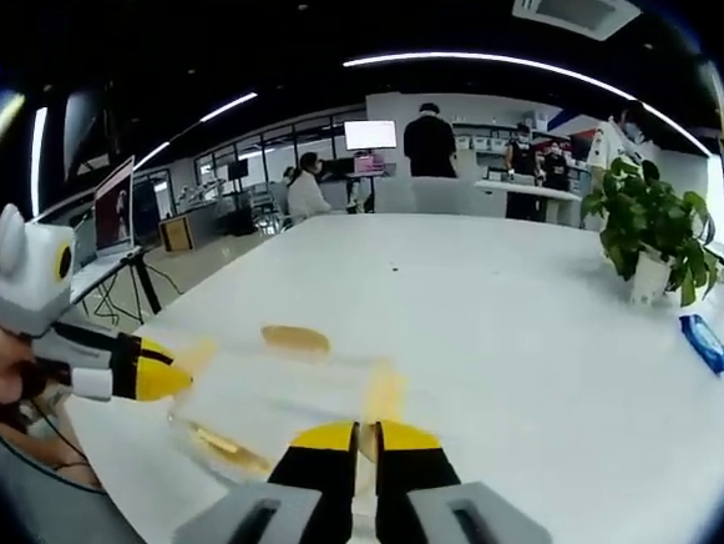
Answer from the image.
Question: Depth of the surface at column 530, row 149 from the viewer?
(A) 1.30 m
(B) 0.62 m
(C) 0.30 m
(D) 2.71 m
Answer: (D) 2.71 m

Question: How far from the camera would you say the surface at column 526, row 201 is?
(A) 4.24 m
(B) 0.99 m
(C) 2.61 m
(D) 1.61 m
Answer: (C) 2.61 m

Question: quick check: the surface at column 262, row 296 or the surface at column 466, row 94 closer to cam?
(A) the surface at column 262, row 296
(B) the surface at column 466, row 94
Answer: (A) the surface at column 262, row 296

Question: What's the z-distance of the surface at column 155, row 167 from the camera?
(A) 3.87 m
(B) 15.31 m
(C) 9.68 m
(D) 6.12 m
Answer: (A) 3.87 m

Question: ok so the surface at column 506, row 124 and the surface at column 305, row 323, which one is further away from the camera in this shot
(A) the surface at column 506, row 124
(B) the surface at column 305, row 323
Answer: (A) the surface at column 506, row 124

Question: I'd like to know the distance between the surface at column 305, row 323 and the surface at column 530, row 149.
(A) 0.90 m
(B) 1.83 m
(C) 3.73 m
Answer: (C) 3.73 m

